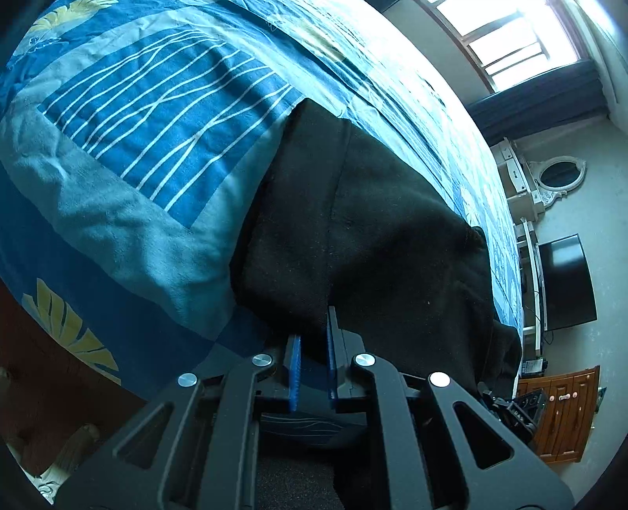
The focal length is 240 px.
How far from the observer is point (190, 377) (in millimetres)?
63

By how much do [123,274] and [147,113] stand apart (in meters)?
0.092

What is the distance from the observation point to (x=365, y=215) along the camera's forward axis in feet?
0.477

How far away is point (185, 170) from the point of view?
0.110 meters

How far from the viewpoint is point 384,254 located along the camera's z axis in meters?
0.150

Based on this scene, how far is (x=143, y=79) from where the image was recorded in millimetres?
95

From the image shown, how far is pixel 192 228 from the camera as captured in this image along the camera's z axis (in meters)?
0.107

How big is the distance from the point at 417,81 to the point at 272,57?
533mm

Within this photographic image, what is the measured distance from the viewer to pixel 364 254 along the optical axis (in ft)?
0.456

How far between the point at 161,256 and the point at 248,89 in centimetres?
13.3

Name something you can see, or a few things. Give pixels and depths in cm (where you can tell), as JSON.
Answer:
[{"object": "dark curtain", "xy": [538, 98]}, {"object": "bright window", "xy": [506, 35]}, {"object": "black television", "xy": [565, 283]}, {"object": "blue patterned bedspread", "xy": [130, 165], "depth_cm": 8.9}, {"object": "oval white-framed mirror", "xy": [561, 176]}, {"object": "brown wooden cabinet", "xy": [565, 416]}]

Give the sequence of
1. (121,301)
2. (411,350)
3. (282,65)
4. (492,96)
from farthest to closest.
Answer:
(492,96) → (282,65) → (411,350) → (121,301)

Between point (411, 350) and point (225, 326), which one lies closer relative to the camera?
point (225, 326)

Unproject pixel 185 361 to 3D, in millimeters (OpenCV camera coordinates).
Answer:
(-66, 55, 102)

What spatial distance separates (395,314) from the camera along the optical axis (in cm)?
15.0

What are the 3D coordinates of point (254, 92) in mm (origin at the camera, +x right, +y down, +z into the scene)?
(-44, -118, 145)

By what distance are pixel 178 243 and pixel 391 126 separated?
0.280 meters

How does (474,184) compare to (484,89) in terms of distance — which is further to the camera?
(484,89)
